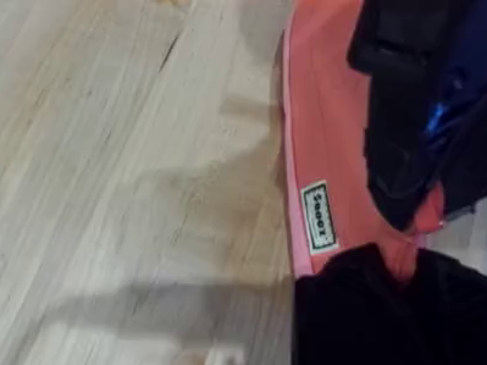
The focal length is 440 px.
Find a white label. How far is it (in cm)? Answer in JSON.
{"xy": [316, 216], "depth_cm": 21.1}
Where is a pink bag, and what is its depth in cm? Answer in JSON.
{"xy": [322, 159], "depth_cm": 20.9}
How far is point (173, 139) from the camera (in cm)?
28.1
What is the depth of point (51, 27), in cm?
28.9
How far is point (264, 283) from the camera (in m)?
0.266
